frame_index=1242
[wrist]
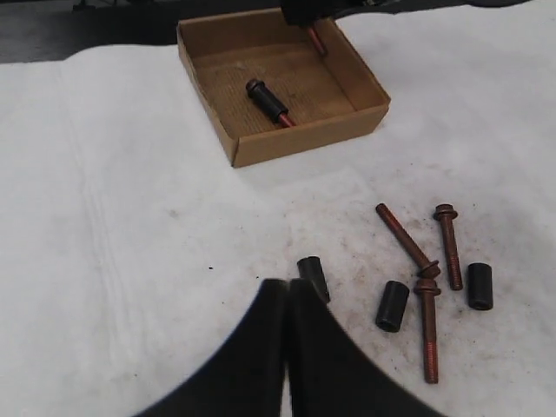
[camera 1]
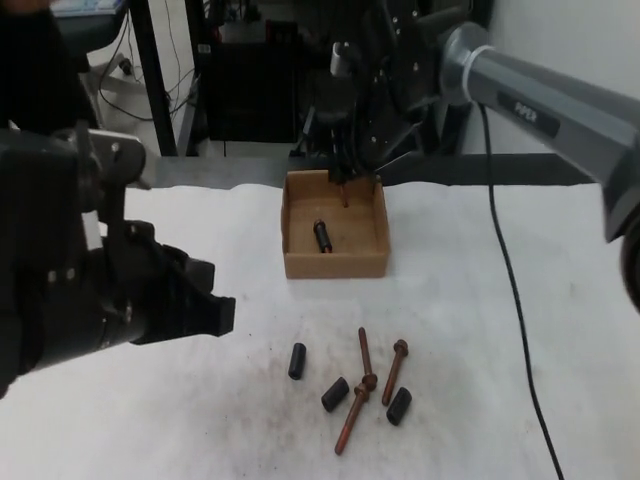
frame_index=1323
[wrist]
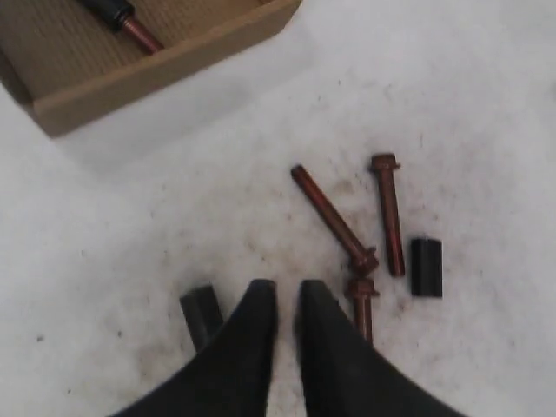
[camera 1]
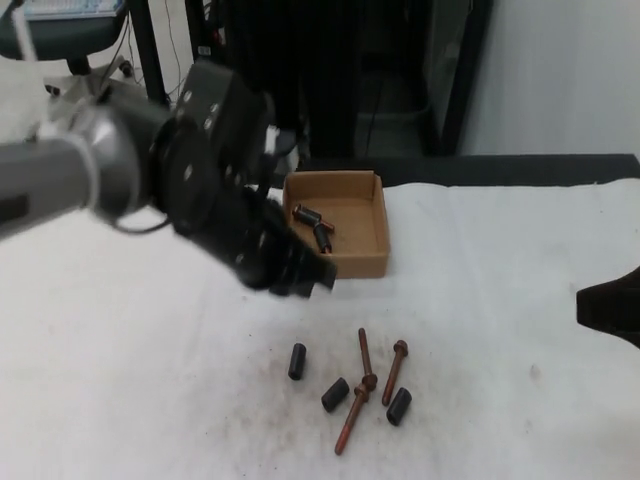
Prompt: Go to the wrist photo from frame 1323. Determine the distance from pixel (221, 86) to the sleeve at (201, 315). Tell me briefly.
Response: 13.2 centimeters

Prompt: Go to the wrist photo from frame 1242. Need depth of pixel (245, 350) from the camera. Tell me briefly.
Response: 8.0 centimeters, roughly.

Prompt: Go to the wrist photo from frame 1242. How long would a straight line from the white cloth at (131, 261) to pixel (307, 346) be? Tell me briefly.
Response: Close to 25.4 centimeters.

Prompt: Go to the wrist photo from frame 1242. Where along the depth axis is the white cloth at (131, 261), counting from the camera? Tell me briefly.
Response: Somewhere near 30.9 centimeters.

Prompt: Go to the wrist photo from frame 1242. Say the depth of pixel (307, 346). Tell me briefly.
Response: Roughly 8.2 centimeters from the viewpoint.

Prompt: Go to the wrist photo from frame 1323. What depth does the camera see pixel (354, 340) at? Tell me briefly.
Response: Maybe 8.4 centimeters.

